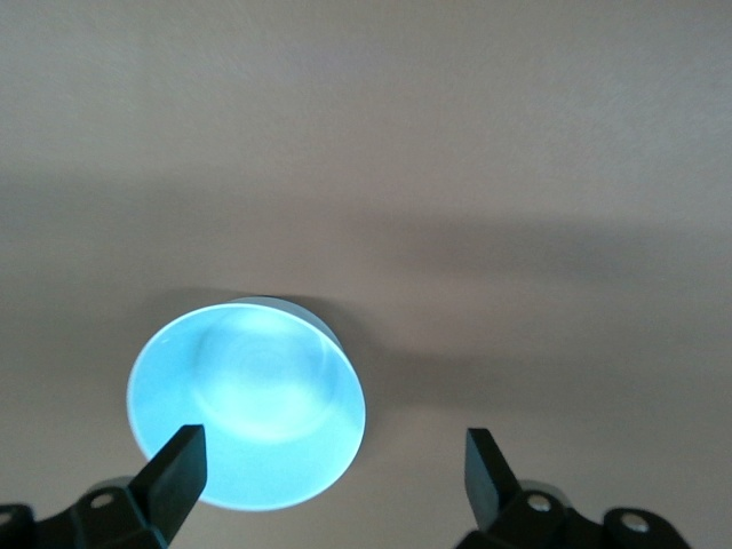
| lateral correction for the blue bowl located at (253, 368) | left |
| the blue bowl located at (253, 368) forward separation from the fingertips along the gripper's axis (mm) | 99 |
